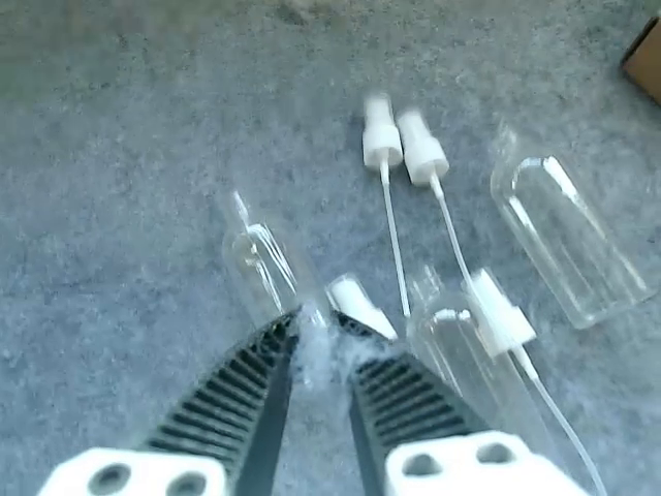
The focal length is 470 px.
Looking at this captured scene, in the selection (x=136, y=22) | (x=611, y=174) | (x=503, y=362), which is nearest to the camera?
(x=503, y=362)

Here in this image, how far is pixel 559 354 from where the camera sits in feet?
0.79

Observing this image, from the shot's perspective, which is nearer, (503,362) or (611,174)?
(503,362)

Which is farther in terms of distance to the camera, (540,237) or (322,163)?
(322,163)

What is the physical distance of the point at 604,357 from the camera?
23.9cm

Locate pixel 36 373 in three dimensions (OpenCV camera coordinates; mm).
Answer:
(-167, 72, 266)

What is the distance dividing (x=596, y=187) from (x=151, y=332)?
10.49 inches

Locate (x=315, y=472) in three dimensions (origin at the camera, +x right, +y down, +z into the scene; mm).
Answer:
(-8, 114, 235)

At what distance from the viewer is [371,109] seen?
284 millimetres

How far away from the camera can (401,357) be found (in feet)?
0.35

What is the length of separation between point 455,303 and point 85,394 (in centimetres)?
21.1

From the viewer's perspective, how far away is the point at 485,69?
29.8 cm

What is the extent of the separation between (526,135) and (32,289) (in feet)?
1.02

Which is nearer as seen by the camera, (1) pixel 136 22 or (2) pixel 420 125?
(2) pixel 420 125

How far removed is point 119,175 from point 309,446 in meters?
0.20

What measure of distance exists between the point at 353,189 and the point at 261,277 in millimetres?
76

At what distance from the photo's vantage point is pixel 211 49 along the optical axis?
32.5 cm

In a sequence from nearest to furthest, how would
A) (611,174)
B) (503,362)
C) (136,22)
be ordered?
(503,362) → (611,174) → (136,22)

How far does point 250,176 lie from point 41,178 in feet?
0.46

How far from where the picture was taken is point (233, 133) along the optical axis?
30.2cm

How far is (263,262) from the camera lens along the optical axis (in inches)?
10.75

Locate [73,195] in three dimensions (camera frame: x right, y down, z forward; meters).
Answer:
(-0.164, -0.033, 0.300)

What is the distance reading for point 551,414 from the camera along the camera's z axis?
0.23m
